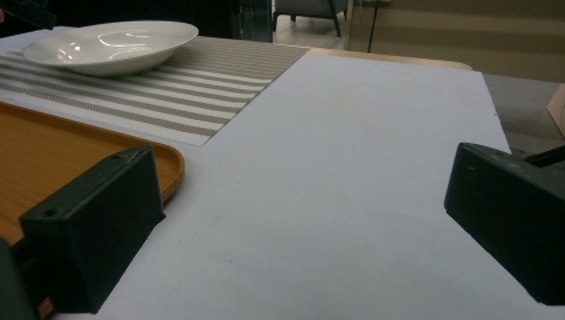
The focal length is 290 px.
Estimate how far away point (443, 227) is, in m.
0.168
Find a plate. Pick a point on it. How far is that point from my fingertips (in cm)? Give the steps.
Where the fingertips would meet: at (304, 176), depth ≈ 11.2 cm
Plate: at (109, 44), depth ≈ 44.3 cm
Ahead = object depth - fingertip depth = 44.3 - 11.2 = 33.1 cm
Right of the fingertips ≈ -27.4 cm
Down from the fingertips ≈ -18.4 cm
Total distance = √(ahead² + right² + down²) = √(33.1² + (-27.4)² + (-18.4)²) = 46.7 cm
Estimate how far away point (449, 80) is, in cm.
34.7
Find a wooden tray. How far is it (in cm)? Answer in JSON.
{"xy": [40, 154], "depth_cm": 23.0}
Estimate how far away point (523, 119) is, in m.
1.699
